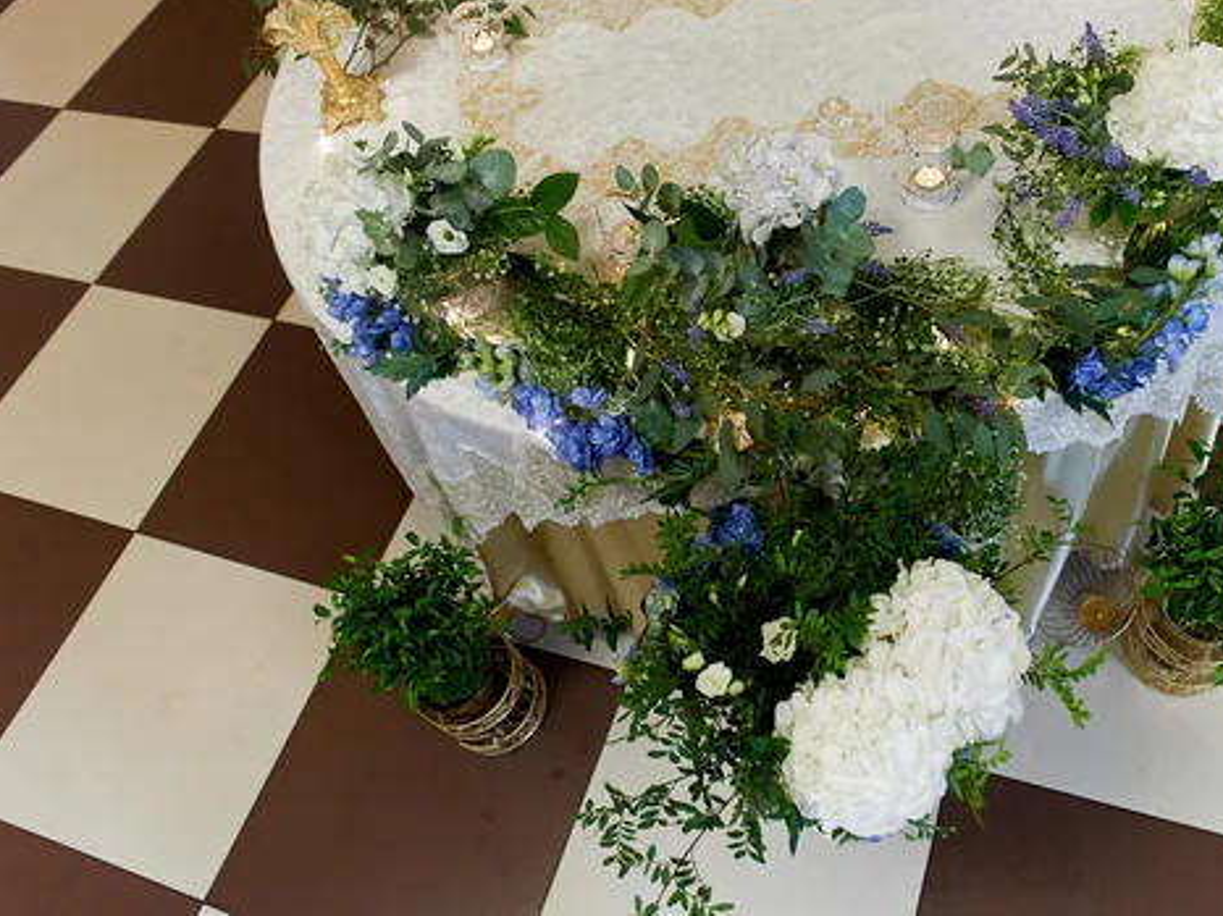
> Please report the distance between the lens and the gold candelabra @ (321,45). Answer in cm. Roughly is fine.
around 179 cm
